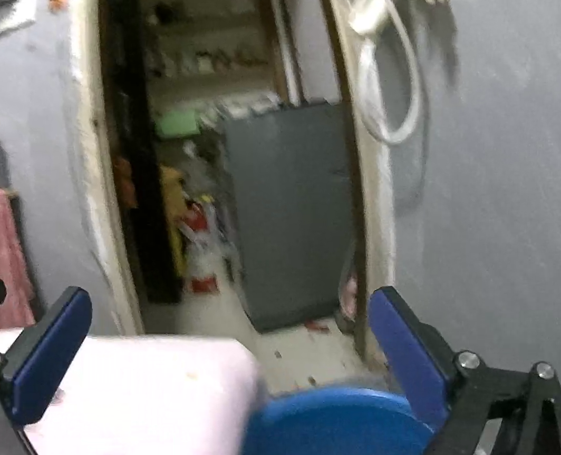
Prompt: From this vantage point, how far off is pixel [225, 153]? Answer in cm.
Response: 107.7 cm

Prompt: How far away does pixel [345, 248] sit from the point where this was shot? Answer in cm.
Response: 122.2 cm

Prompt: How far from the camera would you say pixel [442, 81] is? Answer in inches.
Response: 24.0 in

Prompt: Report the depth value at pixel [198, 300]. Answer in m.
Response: 1.579 m

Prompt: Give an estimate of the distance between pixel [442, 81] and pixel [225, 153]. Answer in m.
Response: 0.732 m

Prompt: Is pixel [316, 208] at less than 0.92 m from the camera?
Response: no

